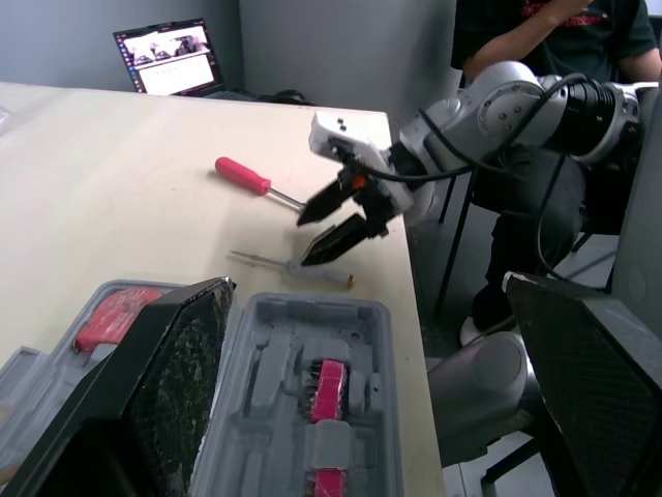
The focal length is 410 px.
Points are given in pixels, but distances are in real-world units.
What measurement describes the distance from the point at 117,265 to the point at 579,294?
390 mm

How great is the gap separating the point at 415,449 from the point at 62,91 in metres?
0.810

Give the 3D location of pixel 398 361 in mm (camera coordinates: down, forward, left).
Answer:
(88, 314, -49)

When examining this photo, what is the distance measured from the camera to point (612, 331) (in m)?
0.067

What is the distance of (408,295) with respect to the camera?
37.3 centimetres

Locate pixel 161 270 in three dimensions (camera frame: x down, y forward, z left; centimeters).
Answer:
(2.1, 37.4, 16.0)

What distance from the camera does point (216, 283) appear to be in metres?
0.094

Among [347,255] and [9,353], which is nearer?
[9,353]

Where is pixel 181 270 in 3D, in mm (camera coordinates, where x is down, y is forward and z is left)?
(21, 376, 142)

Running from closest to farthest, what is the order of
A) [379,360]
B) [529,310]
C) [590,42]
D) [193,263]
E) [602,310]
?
[602,310]
[529,310]
[379,360]
[193,263]
[590,42]

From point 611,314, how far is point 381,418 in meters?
0.218

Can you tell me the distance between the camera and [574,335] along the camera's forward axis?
7.5 centimetres

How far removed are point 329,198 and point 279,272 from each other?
8.4 cm

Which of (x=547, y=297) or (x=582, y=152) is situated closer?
(x=547, y=297)

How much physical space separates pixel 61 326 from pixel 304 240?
0.224 metres

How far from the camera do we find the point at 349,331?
32.5 cm

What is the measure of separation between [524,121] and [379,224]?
13.6 cm

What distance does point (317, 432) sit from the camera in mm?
252

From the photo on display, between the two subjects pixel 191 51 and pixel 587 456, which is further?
pixel 191 51

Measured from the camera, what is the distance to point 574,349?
0.247 ft

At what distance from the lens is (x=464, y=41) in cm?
98.2

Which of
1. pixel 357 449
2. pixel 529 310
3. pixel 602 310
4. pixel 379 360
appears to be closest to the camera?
pixel 602 310

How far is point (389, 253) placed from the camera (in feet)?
1.373
